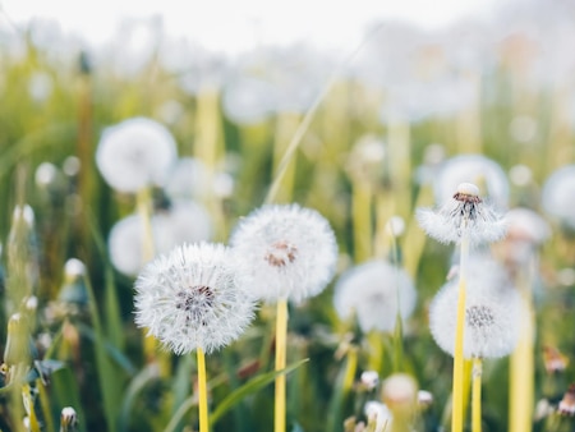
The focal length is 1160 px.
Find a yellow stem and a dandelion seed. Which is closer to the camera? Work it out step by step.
Yellow stem: pixel (280, 386), depth: about 48.8 cm
Dandelion seed: pixel (193, 298), depth: about 44.1 cm
Compare the depths: 44.1 < 48.8
Closer: dandelion seed
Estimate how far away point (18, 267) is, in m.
0.473
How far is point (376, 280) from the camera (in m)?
0.611
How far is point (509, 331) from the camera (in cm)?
48.7
